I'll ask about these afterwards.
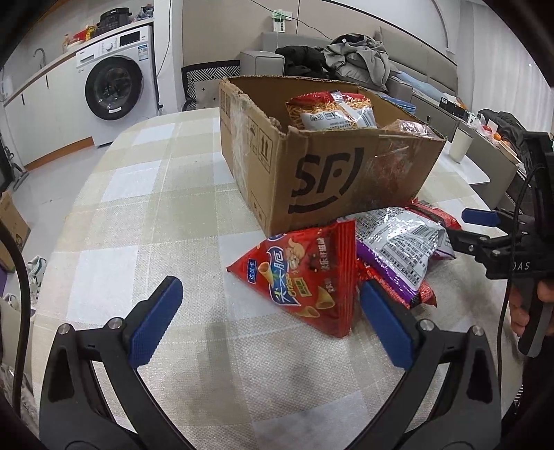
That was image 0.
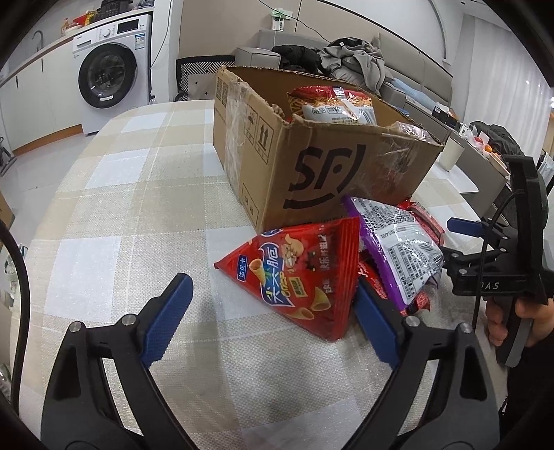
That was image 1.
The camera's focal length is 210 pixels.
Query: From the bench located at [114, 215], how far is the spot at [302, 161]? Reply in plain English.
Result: roughly 22 cm
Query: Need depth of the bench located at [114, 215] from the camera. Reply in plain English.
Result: Maybe 21 cm.
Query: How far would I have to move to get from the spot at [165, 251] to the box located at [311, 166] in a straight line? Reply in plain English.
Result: 16 cm or so.
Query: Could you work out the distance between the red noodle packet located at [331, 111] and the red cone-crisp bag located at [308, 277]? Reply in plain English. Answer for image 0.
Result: It comes to 16 cm.
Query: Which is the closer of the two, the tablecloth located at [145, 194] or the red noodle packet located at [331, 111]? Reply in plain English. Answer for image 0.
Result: Looks like the red noodle packet.
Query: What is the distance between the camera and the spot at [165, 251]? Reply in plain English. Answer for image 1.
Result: 19 cm or so.
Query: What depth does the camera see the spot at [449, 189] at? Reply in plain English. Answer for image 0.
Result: Roughly 36 cm from the viewpoint.
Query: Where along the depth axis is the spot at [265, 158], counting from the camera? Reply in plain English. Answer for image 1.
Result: Close to 16 cm.
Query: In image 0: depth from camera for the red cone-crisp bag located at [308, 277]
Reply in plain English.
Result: It's about 15 cm away.
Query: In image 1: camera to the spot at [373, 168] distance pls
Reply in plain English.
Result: The spot at [373, 168] sits about 19 cm away.
